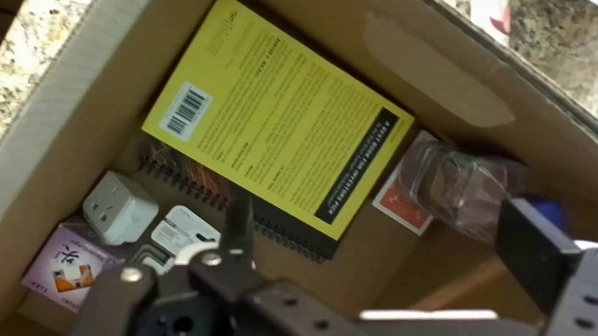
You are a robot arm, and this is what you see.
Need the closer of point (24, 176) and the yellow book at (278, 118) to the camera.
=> Point (24, 176) is the nearer one.
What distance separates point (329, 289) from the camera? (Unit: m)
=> Close to 0.483 meters.
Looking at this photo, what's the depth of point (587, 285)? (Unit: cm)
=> Approximately 10.0 centimeters.
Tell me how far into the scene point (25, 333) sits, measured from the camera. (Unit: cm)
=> 42.4 centimeters from the camera.
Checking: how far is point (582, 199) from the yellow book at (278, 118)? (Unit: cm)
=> roughly 24.1 centimeters
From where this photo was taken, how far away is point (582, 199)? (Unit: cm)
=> Approximately 30.3 centimeters.
